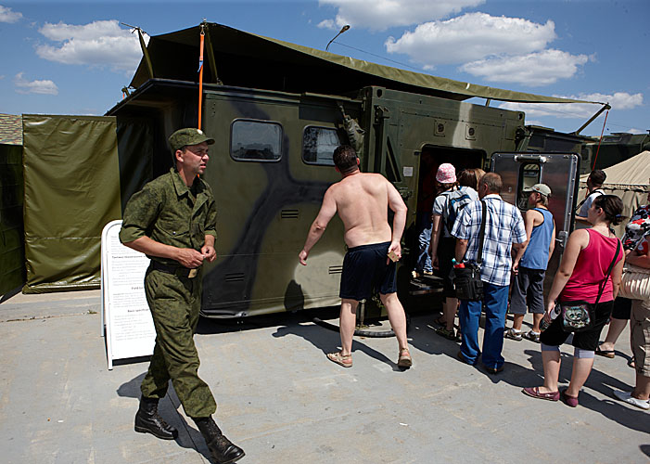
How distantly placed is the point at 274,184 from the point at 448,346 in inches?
103

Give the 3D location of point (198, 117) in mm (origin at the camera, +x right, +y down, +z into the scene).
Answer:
(-1188, -1079, 4348)

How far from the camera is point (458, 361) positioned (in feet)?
15.3

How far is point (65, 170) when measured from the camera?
20.3ft

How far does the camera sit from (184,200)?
9.62ft

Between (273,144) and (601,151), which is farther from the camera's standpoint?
(601,151)

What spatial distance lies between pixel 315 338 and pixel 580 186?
12505 millimetres

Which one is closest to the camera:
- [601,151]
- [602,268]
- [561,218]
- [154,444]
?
[154,444]

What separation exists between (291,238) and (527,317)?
143 inches

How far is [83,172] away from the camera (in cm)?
628

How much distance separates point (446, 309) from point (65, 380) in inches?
153

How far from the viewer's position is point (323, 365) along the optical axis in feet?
14.5

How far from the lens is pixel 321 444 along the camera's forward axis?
3123 mm

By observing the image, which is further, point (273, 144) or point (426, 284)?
point (426, 284)

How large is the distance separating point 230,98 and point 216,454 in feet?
10.8

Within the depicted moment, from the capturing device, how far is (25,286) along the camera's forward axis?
6133 millimetres

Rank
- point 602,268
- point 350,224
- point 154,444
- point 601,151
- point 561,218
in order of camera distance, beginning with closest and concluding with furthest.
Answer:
1. point 154,444
2. point 602,268
3. point 350,224
4. point 561,218
5. point 601,151

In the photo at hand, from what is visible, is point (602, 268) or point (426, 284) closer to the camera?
point (602, 268)

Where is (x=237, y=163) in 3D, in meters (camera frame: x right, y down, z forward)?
(-0.90, -0.70, 4.77)

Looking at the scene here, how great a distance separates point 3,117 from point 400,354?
821 cm

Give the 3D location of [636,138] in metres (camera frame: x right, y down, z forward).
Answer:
(12.19, -3.65, 18.05)

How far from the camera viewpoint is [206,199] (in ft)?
10.1

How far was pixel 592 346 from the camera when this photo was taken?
367 cm
